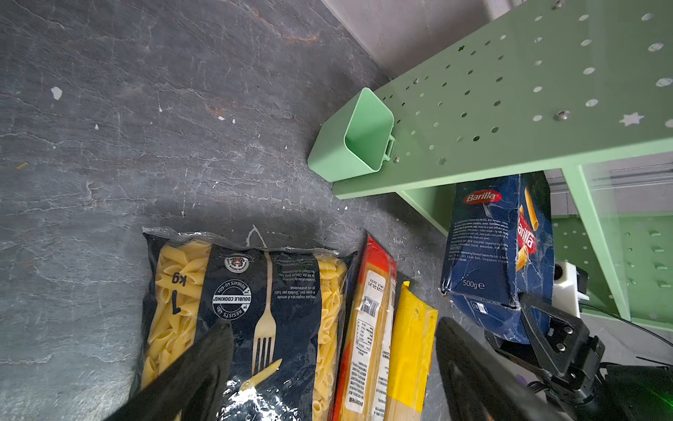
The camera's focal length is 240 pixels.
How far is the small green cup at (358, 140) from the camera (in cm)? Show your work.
Actual size ≈ 12.6 cm
Opposite edges: (320, 175), (390, 111)
Apparent size = √((390 - 320)² + (175 - 111)²) = 95 px
Depth = focal length × actual size / apparent size = 240 × 12.6 / 95 = 31.8 cm
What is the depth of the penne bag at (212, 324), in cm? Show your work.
Actual size ≈ 18.7 cm
Opposite edges: (143, 315), (340, 343)
Apparent size = √((340 - 143)² + (343 - 315)²) = 199 px
Depth = focal length × actual size / apparent size = 240 × 18.7 / 199 = 22.6 cm
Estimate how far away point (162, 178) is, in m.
0.24
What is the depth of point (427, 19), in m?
0.41
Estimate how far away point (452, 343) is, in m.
0.08
